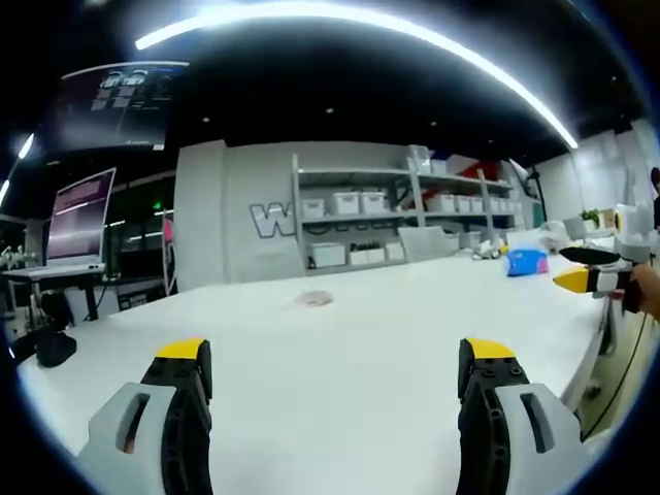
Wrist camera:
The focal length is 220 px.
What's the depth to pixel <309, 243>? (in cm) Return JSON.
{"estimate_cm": 289.7}
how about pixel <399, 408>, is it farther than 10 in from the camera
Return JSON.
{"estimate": false}
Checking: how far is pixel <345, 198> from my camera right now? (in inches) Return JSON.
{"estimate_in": 94.5}
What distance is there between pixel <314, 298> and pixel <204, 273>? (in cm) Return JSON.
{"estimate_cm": 240.1}
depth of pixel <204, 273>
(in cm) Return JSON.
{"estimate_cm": 234.8}
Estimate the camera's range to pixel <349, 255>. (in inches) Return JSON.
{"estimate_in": 108.7}
